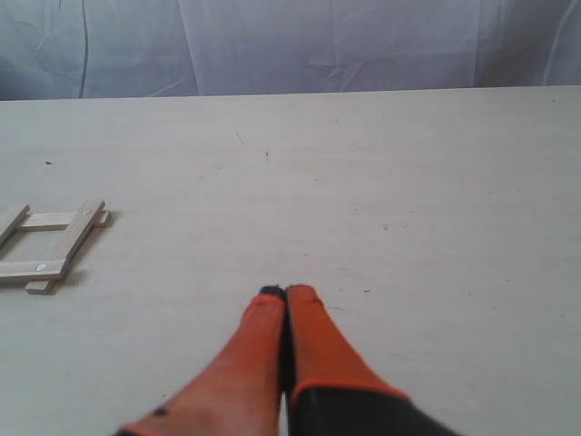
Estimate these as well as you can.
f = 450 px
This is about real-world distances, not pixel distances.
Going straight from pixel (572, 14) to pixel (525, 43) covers 7 cm.
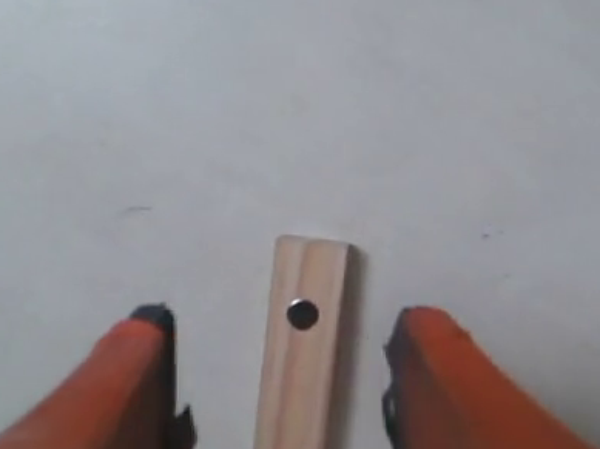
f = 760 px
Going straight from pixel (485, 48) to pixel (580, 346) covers 7 cm.
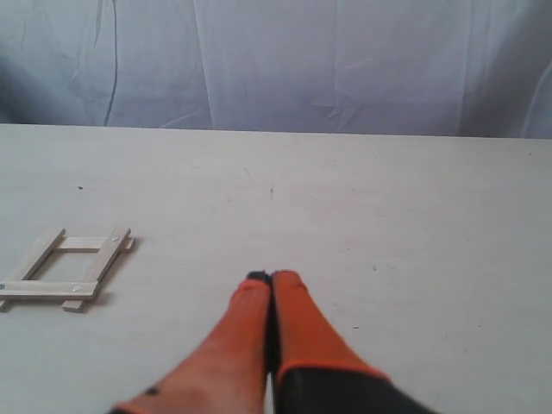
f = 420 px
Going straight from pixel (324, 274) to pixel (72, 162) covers 44 cm.
